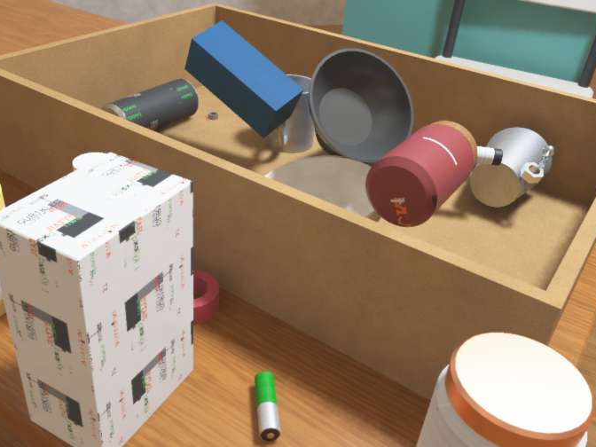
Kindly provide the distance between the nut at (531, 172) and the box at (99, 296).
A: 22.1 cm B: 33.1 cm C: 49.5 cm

C

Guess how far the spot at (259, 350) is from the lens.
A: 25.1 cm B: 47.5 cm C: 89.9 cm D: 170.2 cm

B

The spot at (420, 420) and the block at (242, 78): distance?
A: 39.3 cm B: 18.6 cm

A

